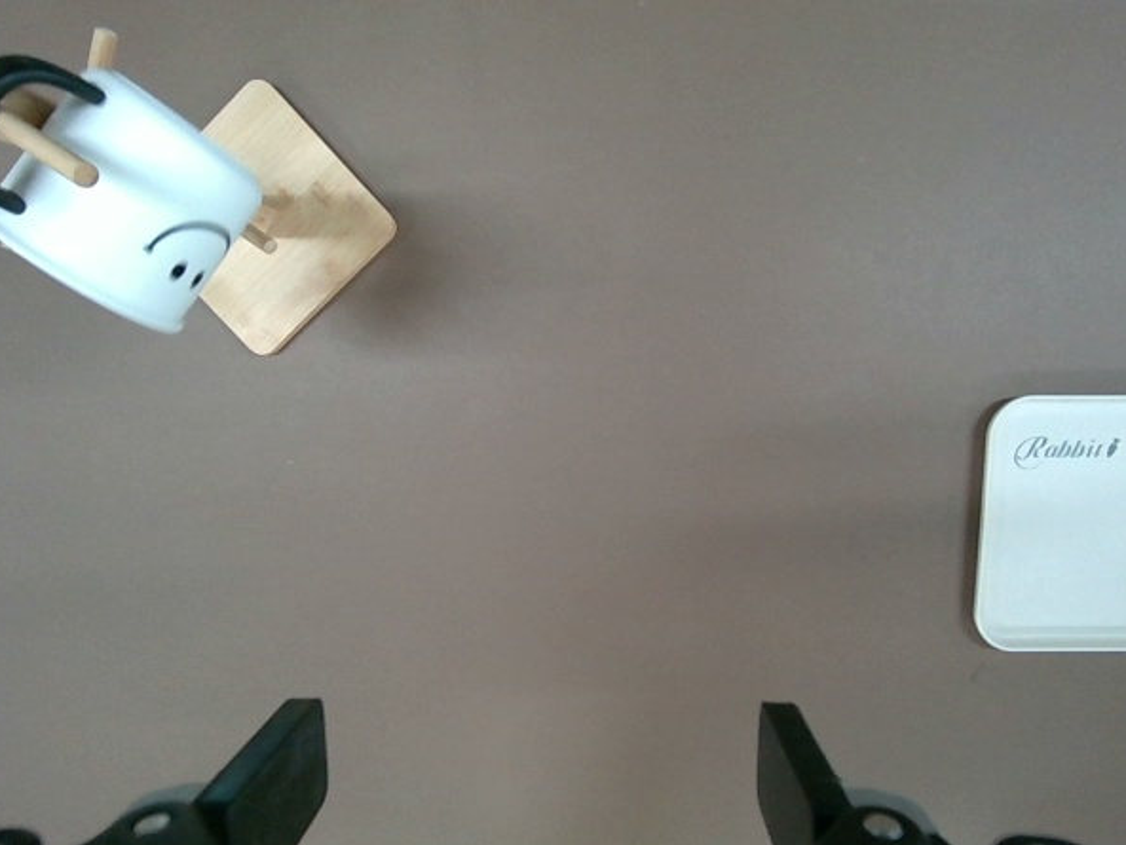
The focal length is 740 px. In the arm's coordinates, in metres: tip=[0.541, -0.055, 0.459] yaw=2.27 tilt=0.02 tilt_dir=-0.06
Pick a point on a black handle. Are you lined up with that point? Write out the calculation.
Black handle: pixel (27, 67)
Where the gripper would land: (585, 480)
Gap right in the image ~ -0.209 m
Gap up in the image ~ 0.210 m
Image right, in the arm's axes = (cos(yaw), sin(yaw)) = (cos(2.27), sin(2.27)) = (-0.644, 0.765)
Image up, in the arm's axes = (-sin(yaw), cos(yaw)) = (-0.765, -0.644)
Move = gap right * image right + gap up * image up = -0.209 * (-0.644, 0.765) + 0.210 * (-0.765, -0.644) = (-0.026, -0.295) m
Target = tip + move = (0.541, -0.055) + (-0.026, -0.295) = (0.515, -0.350) m
Length of the move = sqrt((-0.026)**2 + (-0.295)**2) = 0.296 m
Lined up (within 0.02 m)? 0.296 >= 0.02, so no
